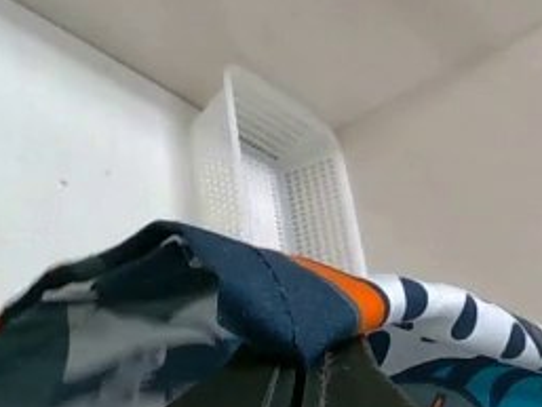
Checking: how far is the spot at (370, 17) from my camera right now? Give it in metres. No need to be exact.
roughly 1.06 m
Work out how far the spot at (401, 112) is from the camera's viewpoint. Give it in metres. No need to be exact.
roughly 1.22 m
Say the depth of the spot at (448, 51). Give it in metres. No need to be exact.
roughly 1.14 m
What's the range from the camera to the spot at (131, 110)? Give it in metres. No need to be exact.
roughly 1.07 m
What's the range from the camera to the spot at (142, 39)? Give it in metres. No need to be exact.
roughly 1.06 m
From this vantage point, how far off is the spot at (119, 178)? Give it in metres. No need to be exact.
roughly 1.00 m
